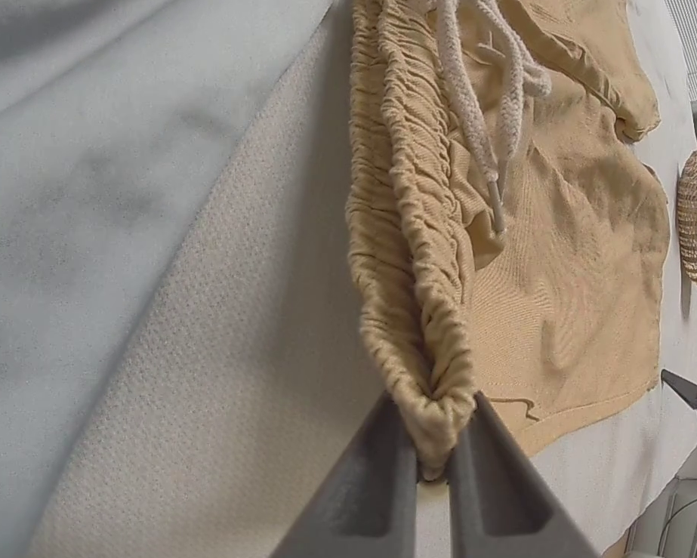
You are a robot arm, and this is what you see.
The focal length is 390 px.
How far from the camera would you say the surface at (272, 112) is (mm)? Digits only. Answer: 109
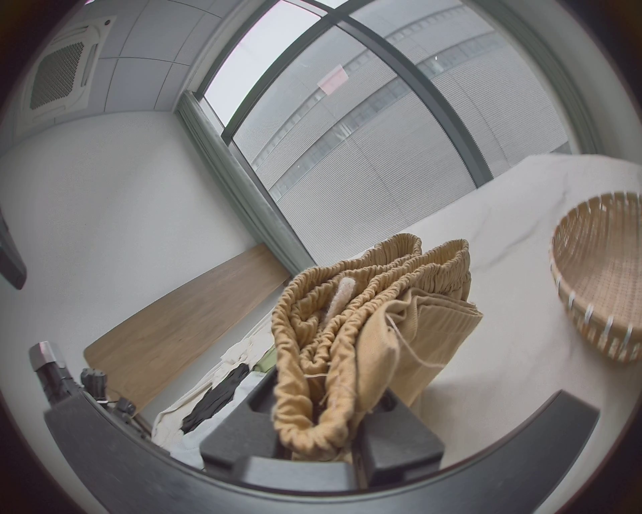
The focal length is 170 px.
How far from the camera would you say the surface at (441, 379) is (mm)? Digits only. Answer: 189
